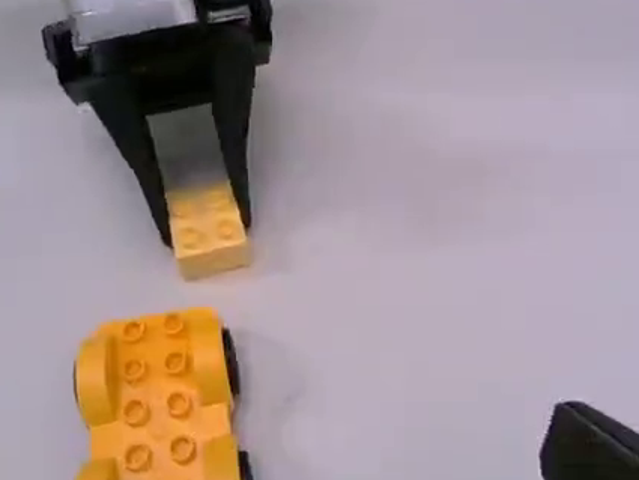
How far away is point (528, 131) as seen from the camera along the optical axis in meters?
0.32

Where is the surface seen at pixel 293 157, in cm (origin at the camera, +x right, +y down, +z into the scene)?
(-1.4, -4.3, 30.9)

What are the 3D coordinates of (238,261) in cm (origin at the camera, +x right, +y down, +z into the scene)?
(-3.7, 0.9, 26.5)

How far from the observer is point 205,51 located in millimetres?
245

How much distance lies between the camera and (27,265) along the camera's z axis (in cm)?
26.9

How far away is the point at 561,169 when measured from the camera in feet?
1.00

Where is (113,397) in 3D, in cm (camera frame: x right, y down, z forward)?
(-7.5, 5.8, 21.0)

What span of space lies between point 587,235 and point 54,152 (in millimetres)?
272

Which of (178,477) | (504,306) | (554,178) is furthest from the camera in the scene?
(554,178)

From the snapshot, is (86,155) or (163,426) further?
(86,155)

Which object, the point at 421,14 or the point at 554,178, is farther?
the point at 421,14

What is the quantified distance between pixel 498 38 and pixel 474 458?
24.8cm

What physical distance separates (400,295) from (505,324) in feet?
0.15

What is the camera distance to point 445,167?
0.30 meters

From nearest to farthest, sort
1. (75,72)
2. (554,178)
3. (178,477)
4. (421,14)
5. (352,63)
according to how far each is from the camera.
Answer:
(178,477), (75,72), (554,178), (352,63), (421,14)

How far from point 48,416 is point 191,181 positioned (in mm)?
129

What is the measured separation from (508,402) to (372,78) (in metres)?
0.19

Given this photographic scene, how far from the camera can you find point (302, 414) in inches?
9.21

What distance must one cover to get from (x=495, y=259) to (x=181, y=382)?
0.490ft

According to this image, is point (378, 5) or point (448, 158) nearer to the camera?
point (448, 158)

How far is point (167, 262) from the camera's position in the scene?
10.69 inches

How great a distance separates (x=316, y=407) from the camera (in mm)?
236

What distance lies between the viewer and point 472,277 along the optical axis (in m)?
0.27
